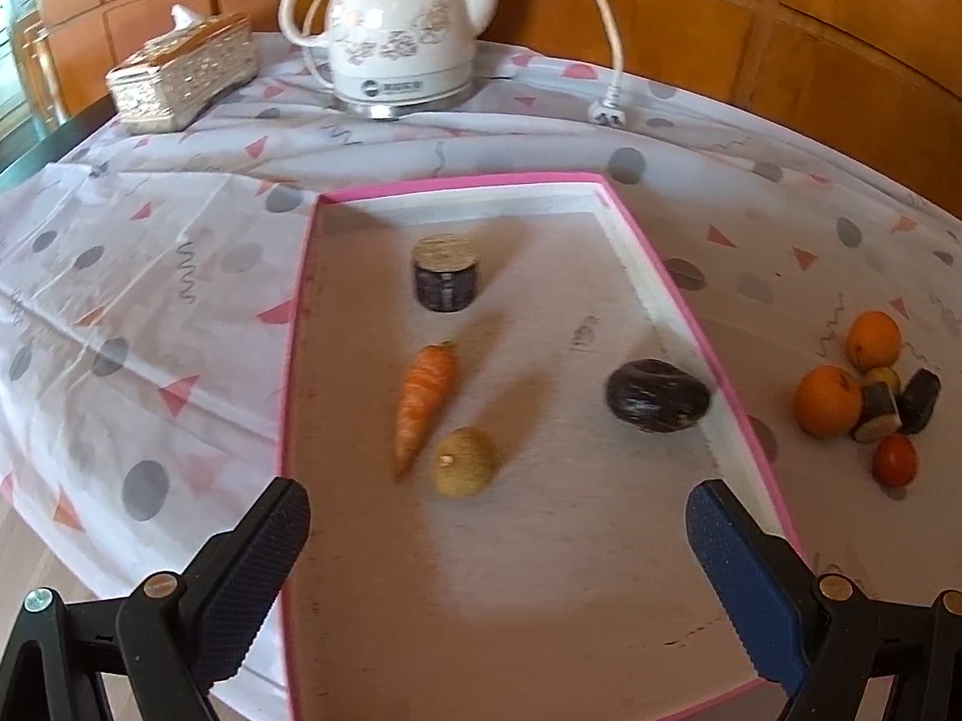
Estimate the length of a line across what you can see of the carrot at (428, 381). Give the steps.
Actual size: about 5.4 cm
Opposite edges: (393, 448), (450, 342)
Size in the image = sqrt((450 - 393)^2 + (448 - 342)^2) = 120 px
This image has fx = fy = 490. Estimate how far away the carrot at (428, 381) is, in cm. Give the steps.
Distance from the camera = focal length * actual size / size in the image = 490 * 5.4 / 120 = 22.1 cm
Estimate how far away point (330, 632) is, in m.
0.15
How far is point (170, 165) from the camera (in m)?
0.39
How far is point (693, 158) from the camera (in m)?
0.36
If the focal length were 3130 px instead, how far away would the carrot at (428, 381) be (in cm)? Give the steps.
Distance from the camera = focal length * actual size / size in the image = 3130 * 5.4 / 120 = 140.8 cm
